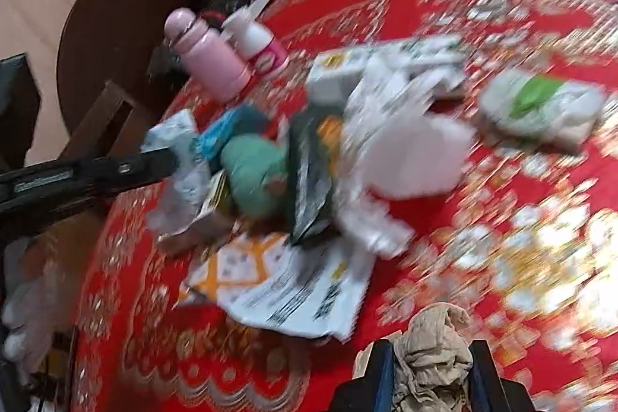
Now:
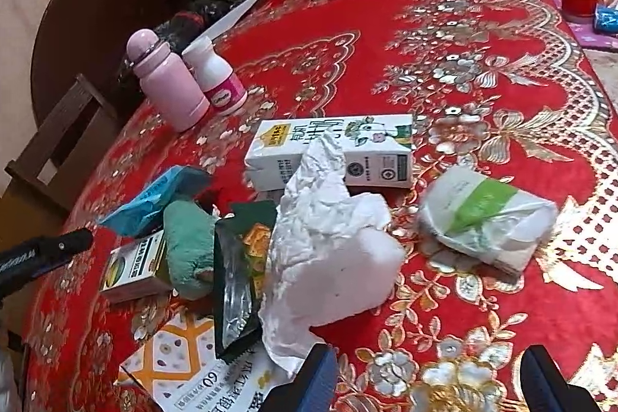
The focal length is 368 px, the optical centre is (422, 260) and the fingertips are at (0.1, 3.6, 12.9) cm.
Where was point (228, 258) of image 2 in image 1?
[302, 148]
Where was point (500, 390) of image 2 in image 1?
[581, 248]
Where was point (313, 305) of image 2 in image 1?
[390, 176]
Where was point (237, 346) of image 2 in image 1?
[309, 241]
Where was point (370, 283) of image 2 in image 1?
[442, 160]
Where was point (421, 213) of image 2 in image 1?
[480, 109]
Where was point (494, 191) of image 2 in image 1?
[545, 81]
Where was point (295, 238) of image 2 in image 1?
[370, 116]
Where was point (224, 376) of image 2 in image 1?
[295, 278]
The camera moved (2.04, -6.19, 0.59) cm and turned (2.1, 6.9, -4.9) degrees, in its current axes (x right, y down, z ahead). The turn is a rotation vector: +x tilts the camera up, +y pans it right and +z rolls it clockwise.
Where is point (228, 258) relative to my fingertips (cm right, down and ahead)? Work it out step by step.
Match in image 1: (302, 148)
Lens distortion: too large to triangulate
Depth by eye ~ 17.5 cm
Right of the camera ~ -10.2 cm
Down from the camera ~ -0.1 cm
Offset = (right, down, depth) - fingertips = (-10.2, -0.1, 17.5) - (0.1, 3.6, 12.9) = (-10.3, -3.7, 4.6) cm
Between the fingers? no
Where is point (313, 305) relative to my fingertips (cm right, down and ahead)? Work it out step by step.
Match in image 1: (390, 176)
Lens distortion: small
With the camera's turn undone = (390, 176) rotated by (-2.1, -6.9, 4.9) degrees = (352, 184)
Parallax in y = 184 - 305 = -121 px
Pixels from centre = 184 - 260 = -76 px
Depth = (focal length * move down - pixels from centre * move ahead) / parallax = (368 * (-6.19) - (-76) * 0.59) / (-121) = (-2277.92 - (-44.84)) / (-121) = -2233.08 / (-121) = 18.5 cm
Right of the camera ~ -5.7 cm
Down from the camera ~ 2.4 cm
Offset = (right, down, depth) - fingertips = (-5.7, 2.4, 18.5) - (0.1, 3.6, 12.9) = (-5.8, -1.2, 5.6) cm
Between the fingers? no
